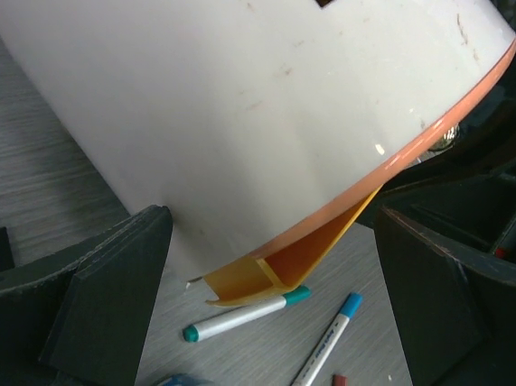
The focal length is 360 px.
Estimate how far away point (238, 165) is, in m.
0.116
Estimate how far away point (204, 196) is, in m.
0.126
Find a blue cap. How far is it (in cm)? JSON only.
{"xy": [350, 307], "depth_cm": 36.3}
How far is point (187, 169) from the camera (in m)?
0.124
